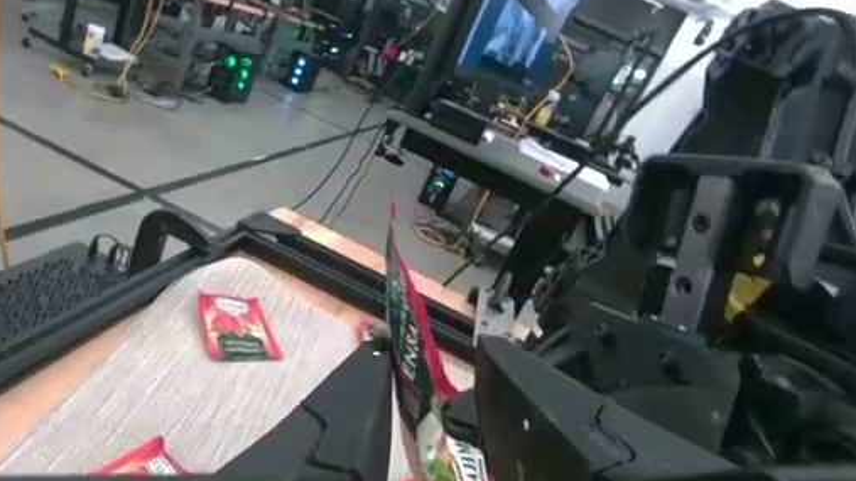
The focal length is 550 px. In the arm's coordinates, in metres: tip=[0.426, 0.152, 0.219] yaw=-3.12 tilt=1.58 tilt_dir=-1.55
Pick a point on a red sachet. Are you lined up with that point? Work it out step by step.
Red sachet: pixel (240, 341)
Spot straight below the gripper: (427, 353)
Error right in the picture ~ -0.054 m
Error up in the picture ~ 0.307 m
Picture right, in the arm's axes = (cos(yaw), sin(yaw)) = (cos(-3.12), sin(-3.12)) = (-1.000, -0.022)
Picture up, in the arm's axes = (-sin(yaw), cos(yaw)) = (0.022, -1.000)
Move = error right * picture right + error up * picture up = -0.054 * (-1.000, -0.022) + 0.307 * (0.022, -1.000) = (0.061, -0.306) m
Target = tip + move = (0.426, 0.152) + (0.061, -0.306) = (0.487, -0.154) m
Distance to move = sqrt(0.061**2 + (-0.306)**2) = 0.312 m
Lined up (within 0.02 m)? 0.312 >= 0.02, so no
